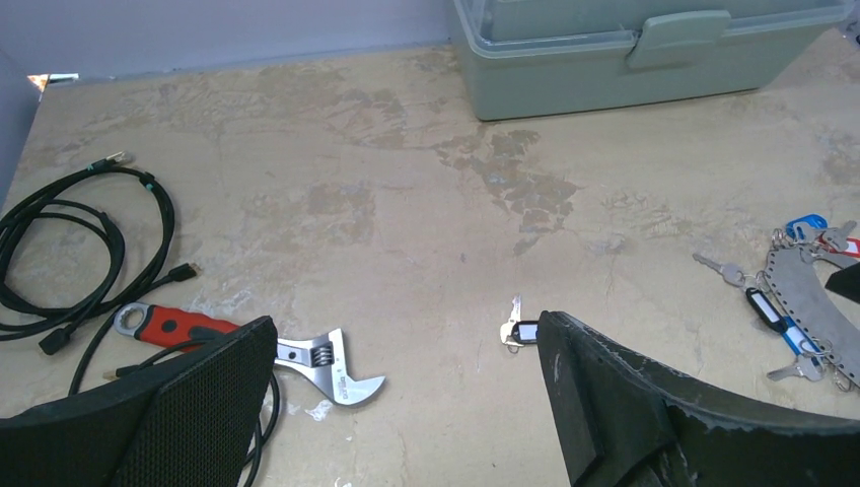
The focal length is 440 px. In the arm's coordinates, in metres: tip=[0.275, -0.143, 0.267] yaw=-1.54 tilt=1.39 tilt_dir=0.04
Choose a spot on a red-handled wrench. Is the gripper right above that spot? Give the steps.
Red-handled wrench: pixel (162, 327)
Going straight down, the gripper lands at: (422, 433)
Error right in the image ≈ -0.236 m
Error up in the image ≈ 0.083 m
Image right, in the arm's axes = (cos(yaw), sin(yaw)) = (cos(-1.54), sin(-1.54)) = (0.031, -1.000)
Image up, in the arm's axes = (-sin(yaw), cos(yaw)) = (1.000, 0.031)
Move = error right × image right + error up × image up = -0.236 × (0.031, -1.000) + 0.083 × (1.000, 0.031) = (0.076, 0.239) m
Target = tip + move = (0.275, -0.143) + (0.076, 0.239) = (0.351, 0.096) m
Distance to move = √(0.076² + 0.239²) = 0.251 m
Lined up (within 0.02 m)? 0.251 ≥ 0.02, so no
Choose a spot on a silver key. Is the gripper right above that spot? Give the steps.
Silver key: pixel (732, 274)
Going straight down, the gripper lands at: (422, 433)
Error right in the image ≈ 0.313 m
Error up in the image ≈ 0.149 m
Image right, in the arm's axes = (cos(yaw), sin(yaw)) = (cos(-1.54), sin(-1.54)) = (0.031, -1.000)
Image up, in the arm's axes = (-sin(yaw), cos(yaw)) = (1.000, 0.031)
Move = error right × image right + error up × image up = 0.313 × (0.031, -1.000) + 0.149 × (1.000, 0.031) = (0.159, -0.308) m
Target = tip + move = (0.275, -0.143) + (0.159, -0.308) = (0.434, -0.451) m
Distance to move = √(0.159² + (-0.308)²) = 0.347 m
Lined up (within 0.02 m)? 0.347 ≥ 0.02, so no
